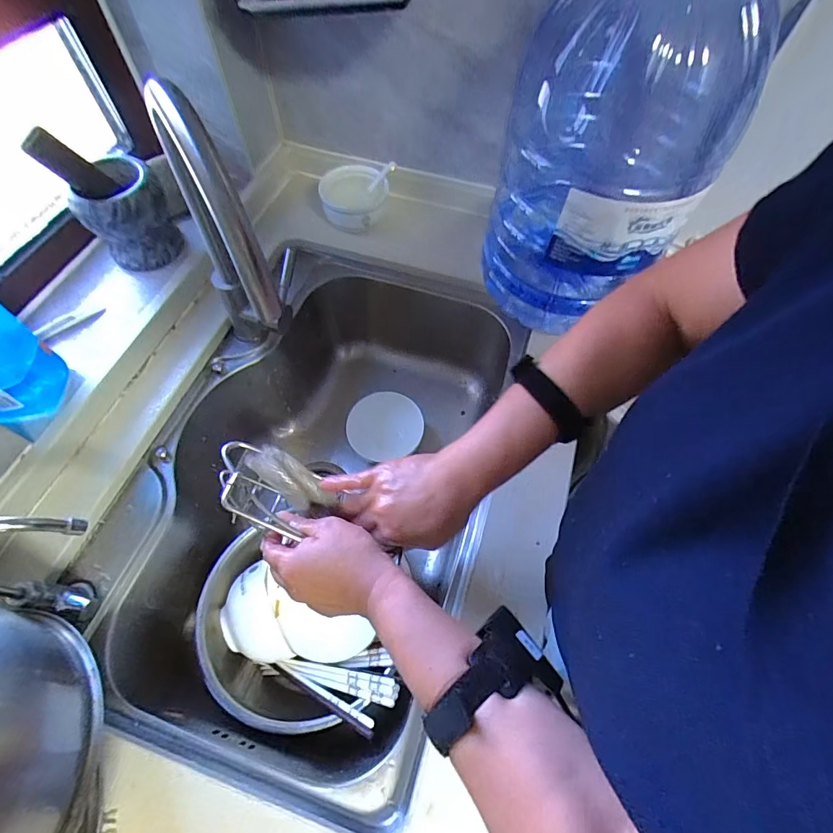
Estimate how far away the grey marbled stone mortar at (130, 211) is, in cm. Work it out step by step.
Edge pixels: (93, 164), (177, 258)
Real size ~ 18.0 cm
Apparent size = sqrt((177 - 93)**2 + (258 - 164)**2) = 126 px
Focal length ~ 440 px
Depth = focal length * real size / apparent size = 440 * 18.0 / 126 = 62.9 cm
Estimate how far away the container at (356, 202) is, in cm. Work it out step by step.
Edge pixels: (318, 194), (388, 194)
Real size ~ 12.0 cm
Apparent size = 388 - 318 = 70 px
Depth = focal length * real size / apparent size = 440 * 12.0 / 70 = 75.4 cm
